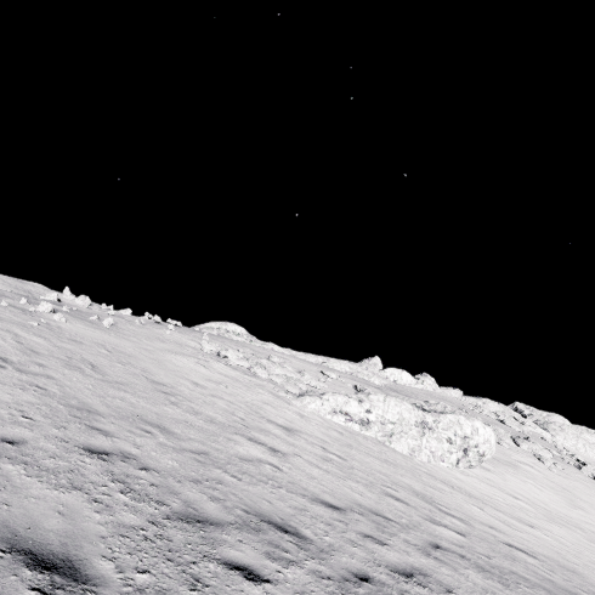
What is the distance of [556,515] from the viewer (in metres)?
21.2

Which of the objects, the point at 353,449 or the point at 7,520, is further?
the point at 353,449

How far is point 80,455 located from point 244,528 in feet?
9.50

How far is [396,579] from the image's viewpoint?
698 centimetres

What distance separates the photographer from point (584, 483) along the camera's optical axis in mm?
32359

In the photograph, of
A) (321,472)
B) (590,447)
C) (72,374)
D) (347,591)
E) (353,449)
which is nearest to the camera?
(347,591)

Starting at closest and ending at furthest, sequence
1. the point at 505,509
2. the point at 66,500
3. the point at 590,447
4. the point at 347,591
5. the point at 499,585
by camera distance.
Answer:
the point at 66,500
the point at 347,591
the point at 499,585
the point at 505,509
the point at 590,447

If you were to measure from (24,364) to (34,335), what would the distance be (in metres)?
3.64

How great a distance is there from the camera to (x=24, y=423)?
6.48m

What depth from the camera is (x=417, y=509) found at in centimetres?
1219

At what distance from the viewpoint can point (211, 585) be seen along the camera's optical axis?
4535mm

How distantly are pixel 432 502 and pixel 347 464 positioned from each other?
305 cm

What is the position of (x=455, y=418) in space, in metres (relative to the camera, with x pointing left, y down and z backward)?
(-8.05, 6.23, -21.47)

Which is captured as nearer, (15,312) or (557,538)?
(15,312)

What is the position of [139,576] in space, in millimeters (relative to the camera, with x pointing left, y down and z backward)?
(1691, 2927, -4129)

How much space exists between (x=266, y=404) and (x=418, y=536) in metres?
8.36

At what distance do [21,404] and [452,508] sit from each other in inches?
539

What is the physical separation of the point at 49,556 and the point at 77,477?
6.17 feet

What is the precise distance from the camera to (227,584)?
4693 millimetres

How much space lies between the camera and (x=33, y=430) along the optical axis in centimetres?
635

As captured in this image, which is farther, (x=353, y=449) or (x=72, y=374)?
(x=353, y=449)

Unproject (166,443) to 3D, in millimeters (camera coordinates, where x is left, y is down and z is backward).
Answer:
(2928, 3229, -8546)

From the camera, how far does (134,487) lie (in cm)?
600
